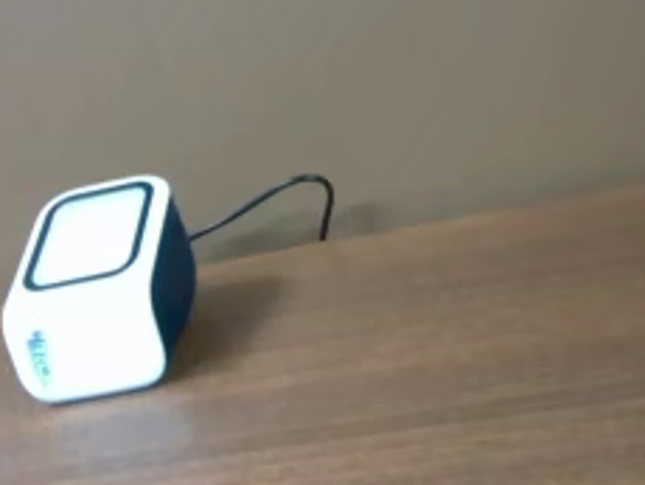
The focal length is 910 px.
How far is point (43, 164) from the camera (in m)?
0.65
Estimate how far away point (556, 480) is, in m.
0.38
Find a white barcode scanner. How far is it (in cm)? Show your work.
Location: (105, 281)
Endpoints: (4, 308), (194, 270)
Size in the image = √((194 - 4)² + (308 - 270)²) = 194 px
Real size ≈ 11.0 cm
Depth = focal length × real size / size in the image = 910 × 11.0 / 194 = 51.6 cm
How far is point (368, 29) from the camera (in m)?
0.60
